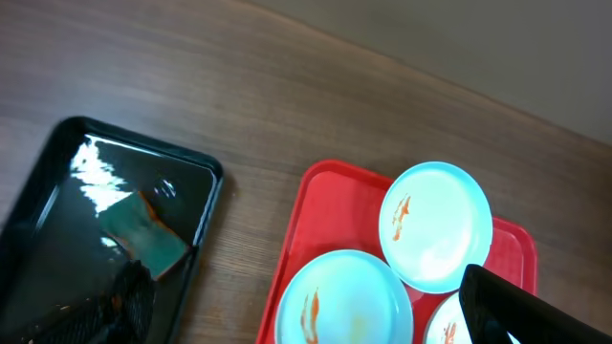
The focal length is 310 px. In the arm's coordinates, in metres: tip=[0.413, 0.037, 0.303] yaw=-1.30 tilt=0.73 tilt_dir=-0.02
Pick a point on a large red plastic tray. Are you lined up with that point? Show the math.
Large red plastic tray: at (342, 190)
Spot straight below the gripper: (242, 255)
Gap right in the image ≈ 0.134 m
Gap up in the image ≈ 0.090 m
Image right, in the arm's axes = (cos(yaw), sin(yaw)) = (cos(-1.30), sin(-1.30)) = (0.267, -0.964)
Image up, in the arm's axes = (-sin(yaw), cos(yaw)) = (0.964, 0.267)
Move = gap right · image right + gap up · image up = 0.134 · (0.267, -0.964) + 0.090 · (0.964, 0.267) = (0.123, -0.105) m
New position = tip + move = (0.413, 0.037) + (0.123, -0.105) = (0.536, -0.068) m
Distance to move = √(0.123² + (-0.105)²) = 0.162 m
Lined up (within 0.02 m)? 0.162 ≥ 0.02, so no
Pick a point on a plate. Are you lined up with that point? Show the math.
Plate: at (345, 302)
Spot straight below the gripper: (242, 255)
Gap right in the image ≈ 0.136 m
Gap up in the image ≈ -0.059 m
Image right, in the arm's axes = (cos(yaw), sin(yaw)) = (cos(-1.30), sin(-1.30)) = (0.267, -0.964)
Image up, in the arm's axes = (-sin(yaw), cos(yaw)) = (0.964, 0.267)
Move = gap right · image right + gap up · image up = 0.136 · (0.267, -0.964) + (-0.059) · (0.964, 0.267) = (-0.021, -0.147) m
New position = tip + move = (0.413, 0.037) + (-0.021, -0.147) = (0.392, -0.110) m
Distance to move = √((-0.021)² + (-0.147)²) = 0.148 m
Lined up (within 0.02 m)? 0.148 ≥ 0.02, so no
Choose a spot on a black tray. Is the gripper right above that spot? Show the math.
Black tray: at (100, 162)
Spot straight below the gripper: (242, 255)
Gap right in the image ≈ -0.173 m
Gap up in the image ≈ 0.105 m
Image right, in the arm's axes = (cos(yaw), sin(yaw)) = (cos(-1.30), sin(-1.30)) = (0.267, -0.964)
Image up, in the arm's axes = (-sin(yaw), cos(yaw)) = (0.964, 0.267)
Move = gap right · image right + gap up · image up = -0.173 · (0.267, -0.964) + 0.105 · (0.964, 0.267) = (0.055, 0.195) m
New position = tip + move = (0.413, 0.037) + (0.055, 0.195) = (0.468, 0.232) m
Distance to move = √(0.055² + 0.195²) = 0.203 m
Lined up (within 0.02 m)? 0.203 ≥ 0.02, so no
